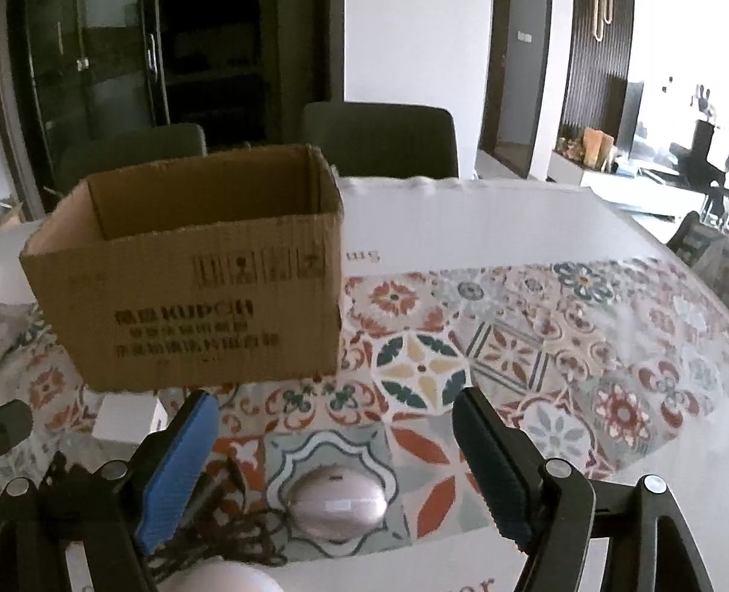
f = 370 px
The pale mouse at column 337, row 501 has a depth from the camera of 19.4 centimetres.
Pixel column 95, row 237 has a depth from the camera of 29.1 centimetres.
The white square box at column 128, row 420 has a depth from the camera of 22.5 centimetres.
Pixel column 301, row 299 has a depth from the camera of 24.1 centimetres.
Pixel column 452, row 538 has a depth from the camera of 20.1 centimetres.
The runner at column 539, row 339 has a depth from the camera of 35.0 centimetres.
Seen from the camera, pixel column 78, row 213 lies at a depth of 25.8 centimetres.
